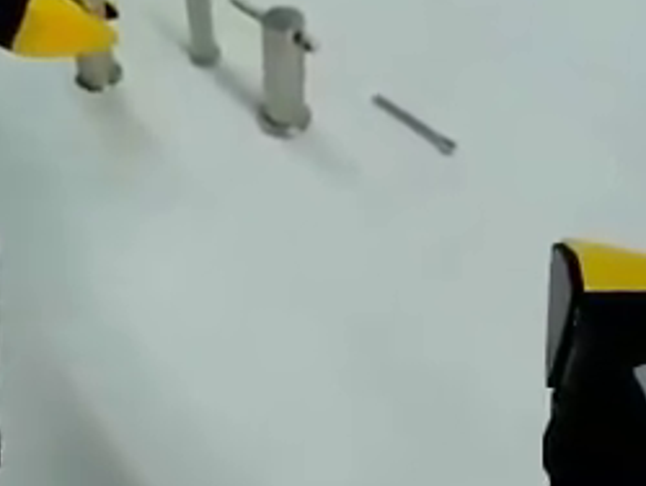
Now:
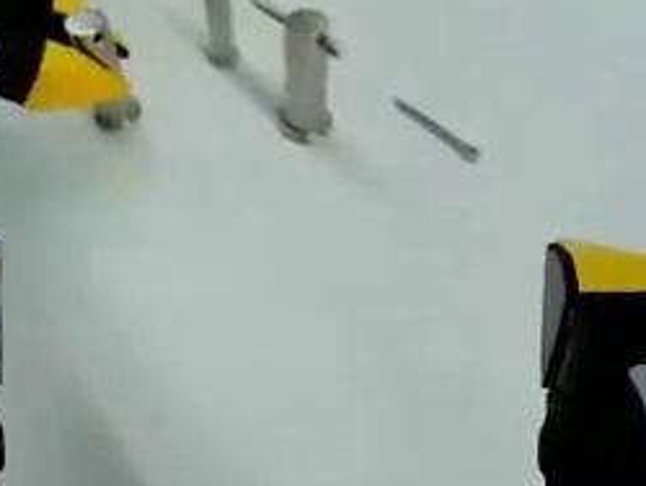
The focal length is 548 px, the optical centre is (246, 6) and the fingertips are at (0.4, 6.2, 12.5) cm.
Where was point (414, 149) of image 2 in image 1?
[392, 143]
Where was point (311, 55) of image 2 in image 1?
[288, 52]
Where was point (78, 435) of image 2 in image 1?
[72, 434]
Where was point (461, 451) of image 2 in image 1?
[446, 445]
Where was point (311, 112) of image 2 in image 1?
[290, 107]
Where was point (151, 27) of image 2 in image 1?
[134, 27]
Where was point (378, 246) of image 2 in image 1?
[358, 239]
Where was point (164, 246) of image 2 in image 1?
[149, 238]
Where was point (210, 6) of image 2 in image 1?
[191, 5]
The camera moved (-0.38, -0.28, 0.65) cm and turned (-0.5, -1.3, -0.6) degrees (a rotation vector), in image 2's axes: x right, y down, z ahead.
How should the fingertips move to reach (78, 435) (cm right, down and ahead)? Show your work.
In image 1: (72, 434)
Lens distortion: too large to triangulate
Estimated depth ≈ 14.7 cm
Right of the camera ≈ -6.1 cm
Down from the camera ≈ 15.7 cm
From the fingertips = (right, down, depth) - fingertips = (-6.1, 15.7, 14.7) - (0.4, 6.2, 12.5) = (-6.5, 9.5, 2.2) cm
Would closing now pinch that exact spot? no
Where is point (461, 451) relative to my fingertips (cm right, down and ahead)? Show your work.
In image 1: (446, 445)
Lens distortion: too large to triangulate
Estimated depth ≈ 13.3 cm
Right of the camera ≈ 7.5 cm
Down from the camera ≈ 15.6 cm
From the fingertips = (right, down, depth) - fingertips = (7.5, 15.6, 13.3) - (0.4, 6.2, 12.5) = (7.1, 9.4, 0.8) cm
Would closing now pinch that exact spot? no
